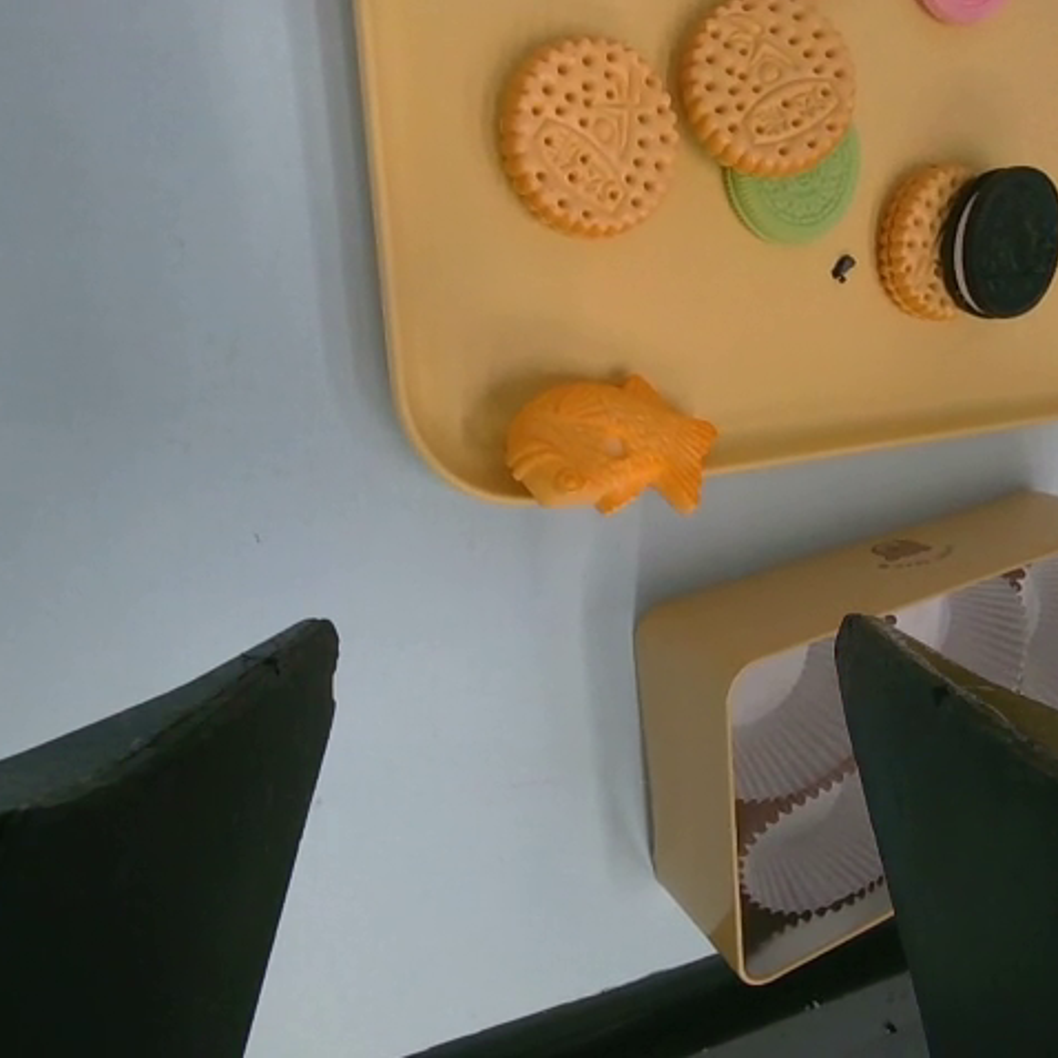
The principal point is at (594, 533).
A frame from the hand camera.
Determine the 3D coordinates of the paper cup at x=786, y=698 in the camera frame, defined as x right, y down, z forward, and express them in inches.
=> (2.6, 2.2, 11.8)
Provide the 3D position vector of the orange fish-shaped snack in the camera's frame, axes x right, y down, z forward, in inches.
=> (0.0, -0.9, 8.7)
